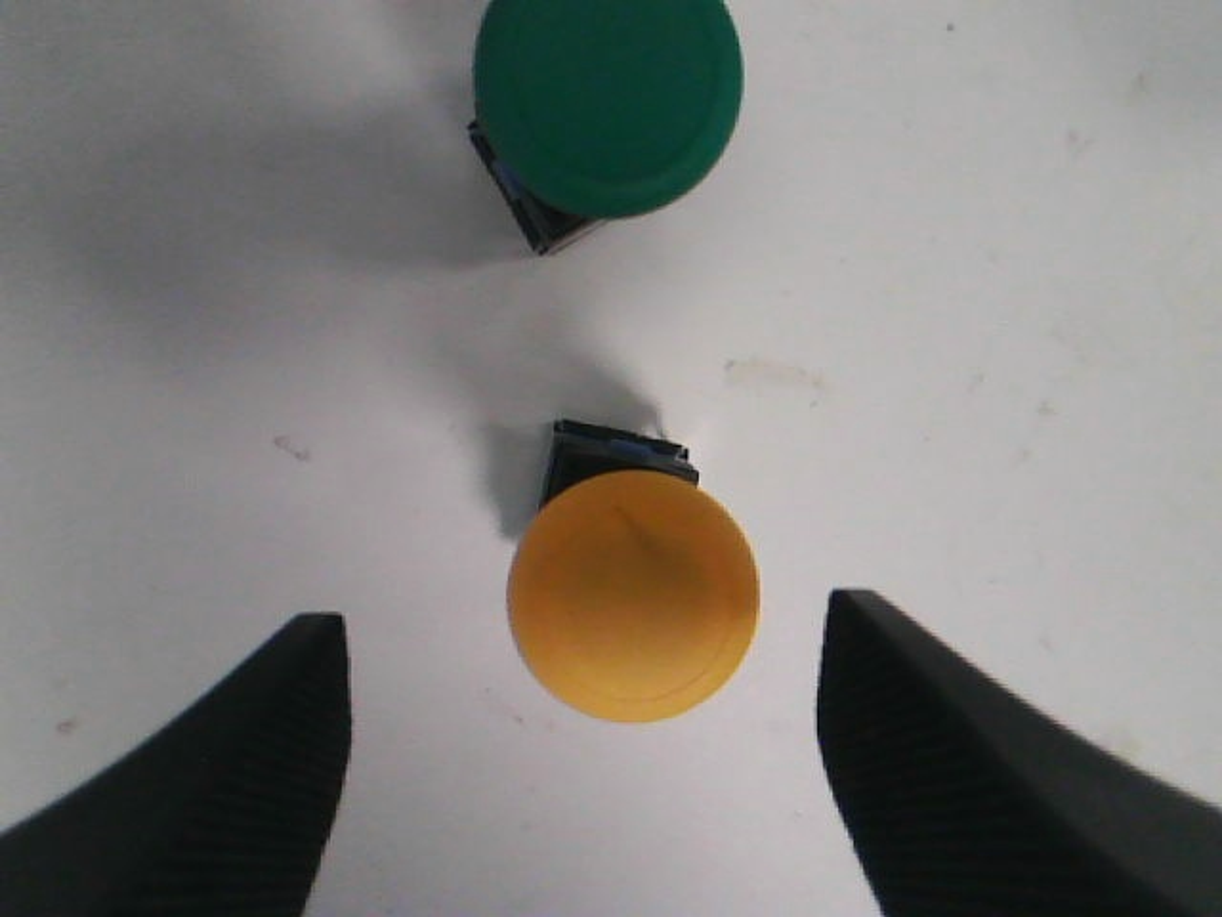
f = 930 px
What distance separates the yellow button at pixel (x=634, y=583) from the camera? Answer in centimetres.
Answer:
Roughly 13.8 cm
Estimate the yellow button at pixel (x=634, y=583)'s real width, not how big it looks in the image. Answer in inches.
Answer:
Roughly 1.5 in
